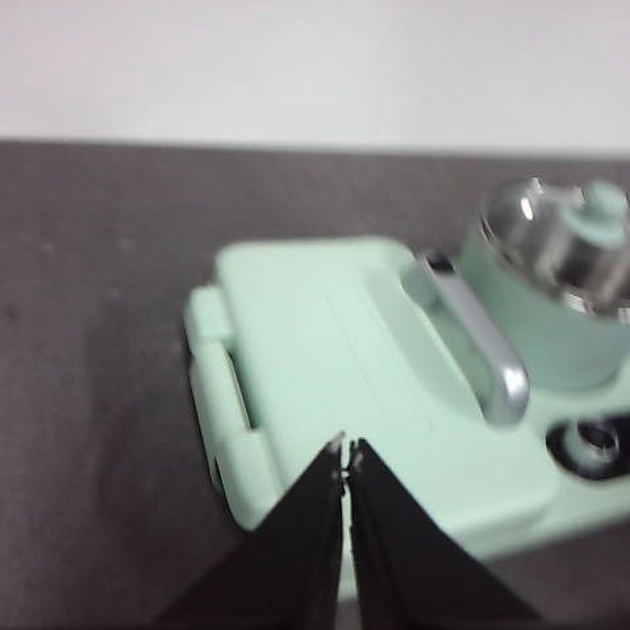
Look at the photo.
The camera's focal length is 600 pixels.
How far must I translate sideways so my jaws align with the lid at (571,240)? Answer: Right 16.3 cm.
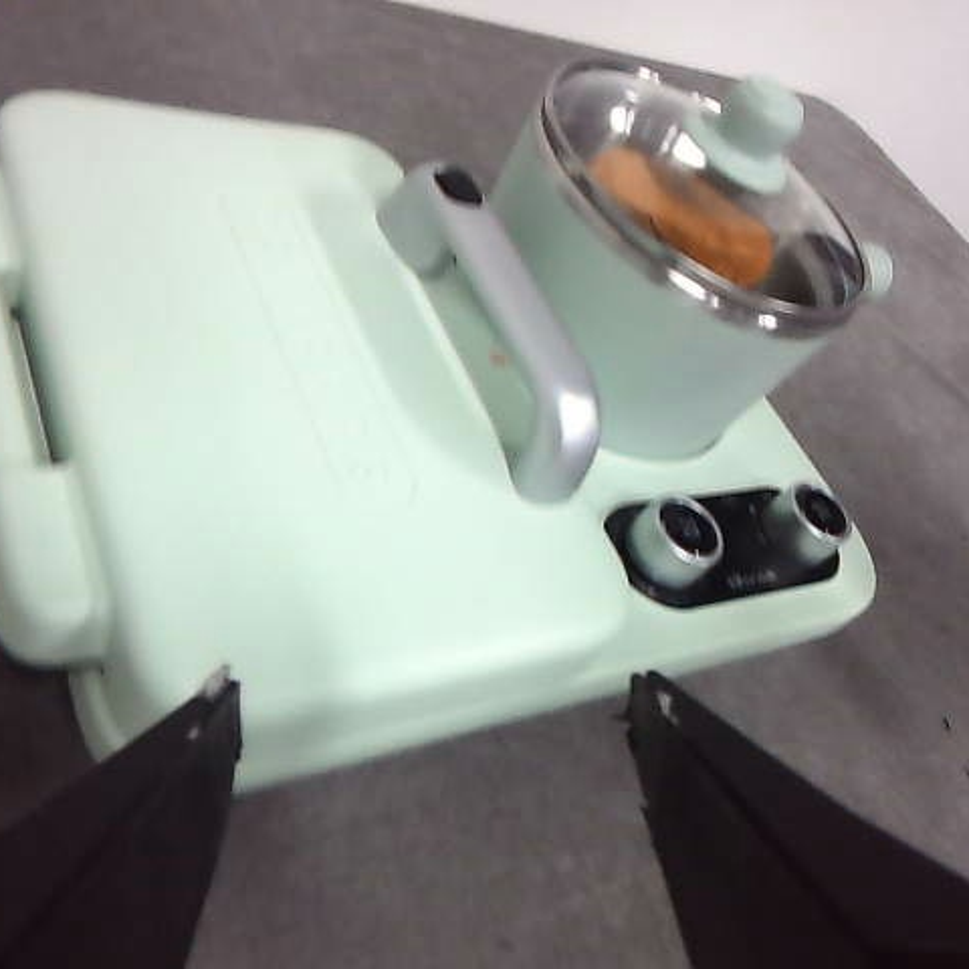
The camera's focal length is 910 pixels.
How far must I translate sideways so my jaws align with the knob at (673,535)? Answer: Right 8.8 cm.
